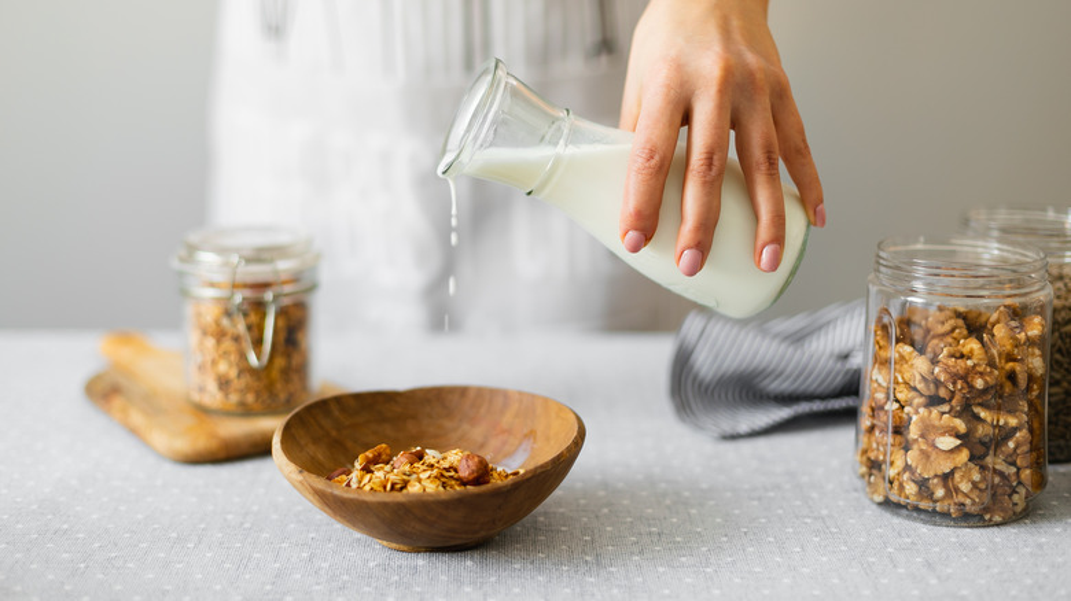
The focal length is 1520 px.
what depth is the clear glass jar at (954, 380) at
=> 75.9 cm
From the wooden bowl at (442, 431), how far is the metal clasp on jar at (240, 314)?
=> 16.5 cm
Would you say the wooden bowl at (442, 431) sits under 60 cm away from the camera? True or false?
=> False
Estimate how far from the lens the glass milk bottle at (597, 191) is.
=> 78.5 cm
